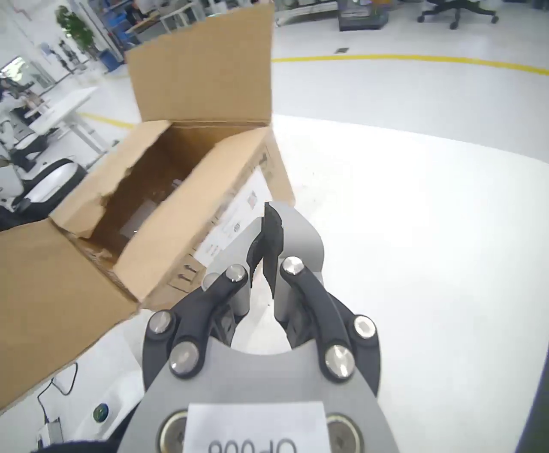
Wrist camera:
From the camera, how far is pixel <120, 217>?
13.9 in.
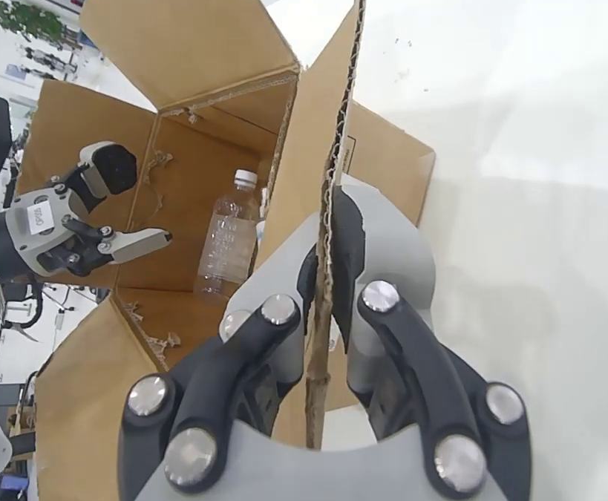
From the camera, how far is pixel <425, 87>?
12.5 in.
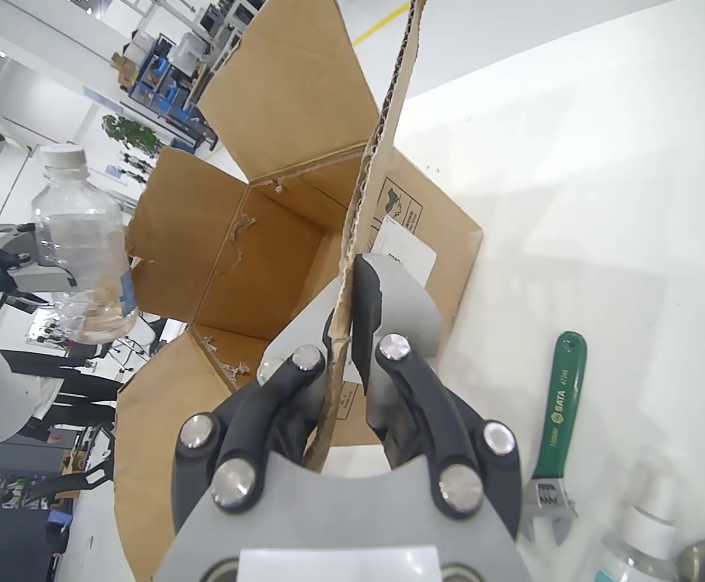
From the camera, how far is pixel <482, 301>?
11.6 in.
